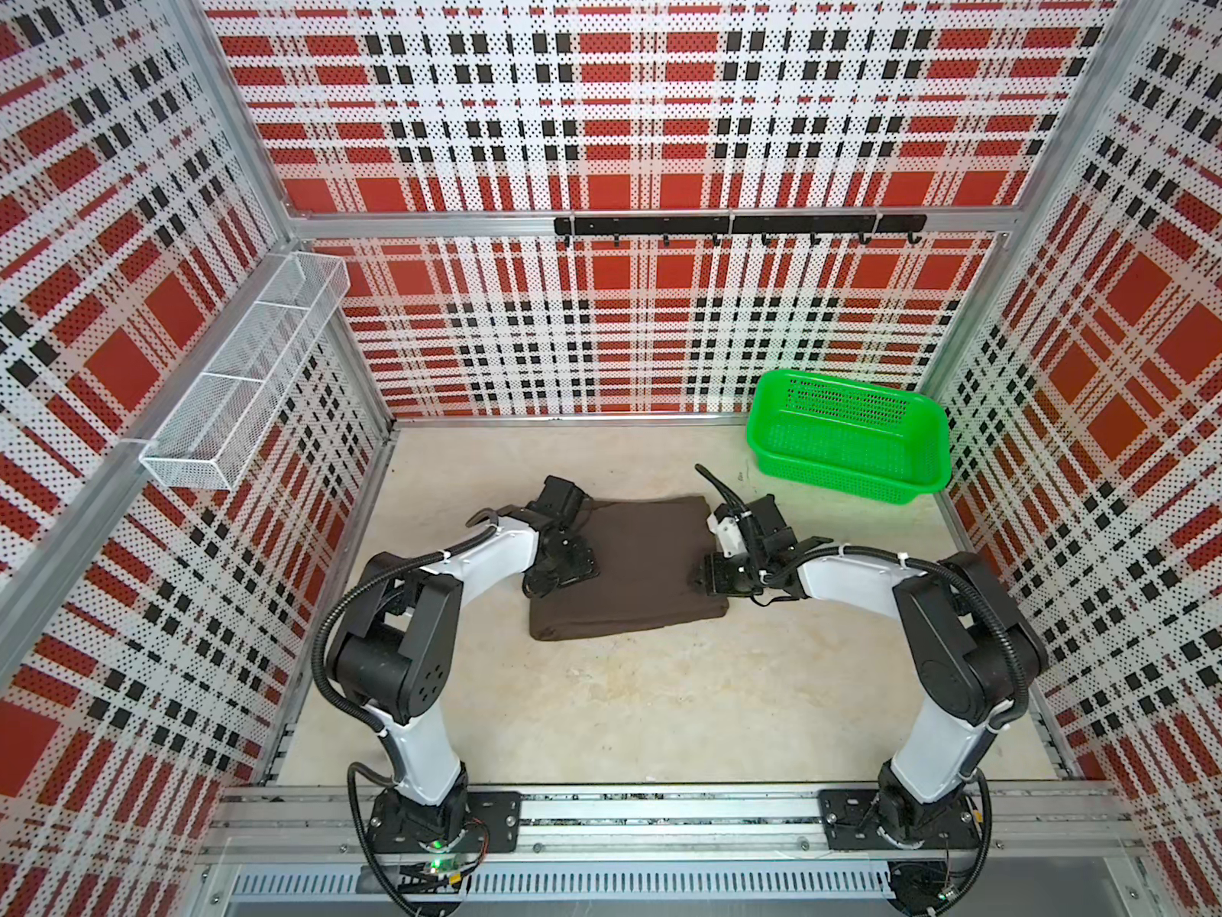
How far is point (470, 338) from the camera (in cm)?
113.4
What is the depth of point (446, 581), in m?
0.506
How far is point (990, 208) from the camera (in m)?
0.921
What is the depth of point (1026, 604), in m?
0.941
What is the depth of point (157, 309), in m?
0.676
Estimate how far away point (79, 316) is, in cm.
58.9
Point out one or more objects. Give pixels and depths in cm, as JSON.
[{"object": "black hook rail", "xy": [666, 226], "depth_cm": 90.7}, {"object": "green plastic basket", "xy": [874, 440], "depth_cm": 119.5}, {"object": "white wire mesh shelf", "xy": [210, 439], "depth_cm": 70.2}]
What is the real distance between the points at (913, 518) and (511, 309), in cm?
87.4
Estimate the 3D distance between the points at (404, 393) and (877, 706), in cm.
109.9
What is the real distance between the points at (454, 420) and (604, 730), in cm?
79.0
